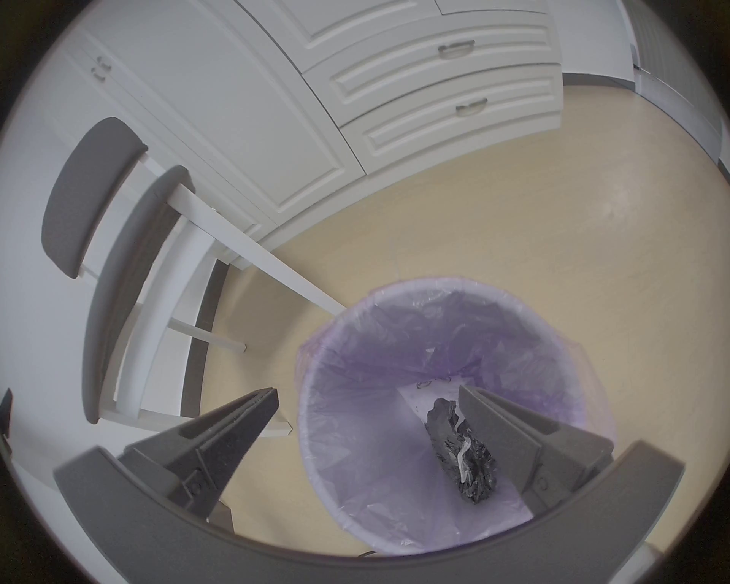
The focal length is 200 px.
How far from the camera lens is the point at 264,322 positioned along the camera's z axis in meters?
0.658

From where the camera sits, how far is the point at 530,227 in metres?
0.360

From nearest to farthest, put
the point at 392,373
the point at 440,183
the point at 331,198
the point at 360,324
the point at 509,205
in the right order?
the point at 360,324, the point at 392,373, the point at 509,205, the point at 440,183, the point at 331,198

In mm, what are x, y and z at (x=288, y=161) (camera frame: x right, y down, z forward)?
(-245, -416, 529)

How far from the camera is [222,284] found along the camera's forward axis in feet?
3.323

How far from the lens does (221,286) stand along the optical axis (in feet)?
3.278

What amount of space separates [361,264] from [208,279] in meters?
0.960

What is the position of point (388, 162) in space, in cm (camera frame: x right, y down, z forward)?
(7.4, -43.1, 57.7)

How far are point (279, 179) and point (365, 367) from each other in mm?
657

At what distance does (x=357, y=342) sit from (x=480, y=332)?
0.119m

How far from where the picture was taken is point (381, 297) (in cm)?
17.8

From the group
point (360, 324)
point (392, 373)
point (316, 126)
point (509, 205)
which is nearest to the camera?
point (360, 324)

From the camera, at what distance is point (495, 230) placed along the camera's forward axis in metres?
0.402

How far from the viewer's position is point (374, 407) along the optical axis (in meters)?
0.226

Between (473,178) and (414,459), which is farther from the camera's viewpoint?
(473,178)

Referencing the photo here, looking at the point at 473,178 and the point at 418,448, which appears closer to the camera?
the point at 418,448

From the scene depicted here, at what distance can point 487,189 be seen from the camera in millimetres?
457

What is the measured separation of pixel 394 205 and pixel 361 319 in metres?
0.529

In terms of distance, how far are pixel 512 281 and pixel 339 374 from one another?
36.8 cm

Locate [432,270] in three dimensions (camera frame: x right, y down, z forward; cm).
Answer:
(15.3, -5.0, 44.1)

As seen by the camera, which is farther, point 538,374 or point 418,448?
point 418,448

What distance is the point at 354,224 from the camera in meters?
0.653

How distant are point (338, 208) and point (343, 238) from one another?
6.84 inches
